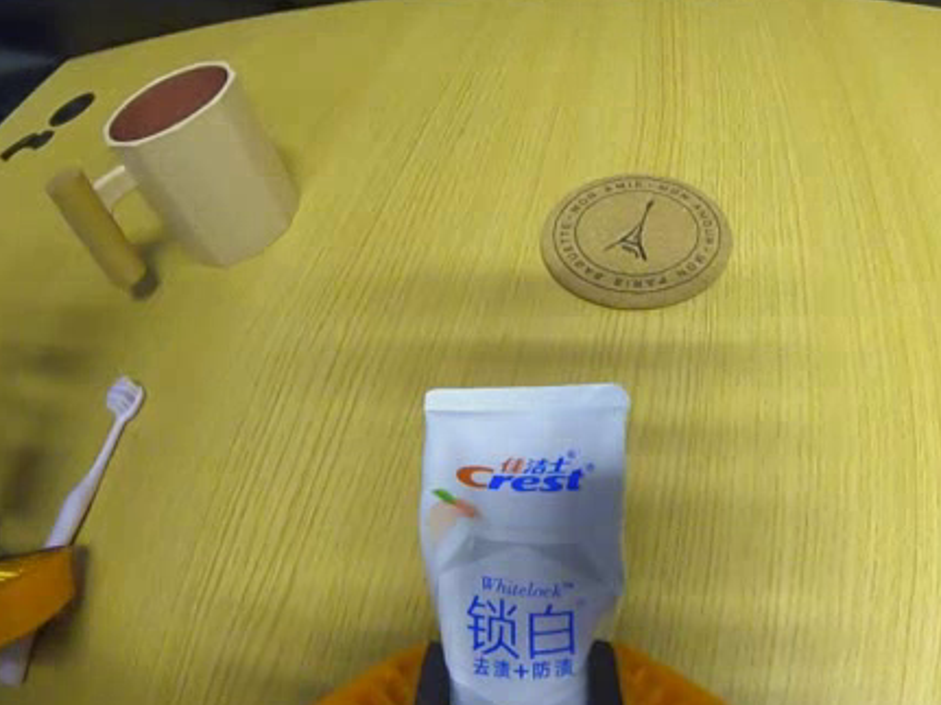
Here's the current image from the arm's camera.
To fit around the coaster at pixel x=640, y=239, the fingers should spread 3.6 inches.
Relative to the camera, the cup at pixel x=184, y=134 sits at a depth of 11.5 inches.
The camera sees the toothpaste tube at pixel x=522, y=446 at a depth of 5.3 inches.
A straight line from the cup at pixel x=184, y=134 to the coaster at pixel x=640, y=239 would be 9.1 inches long.
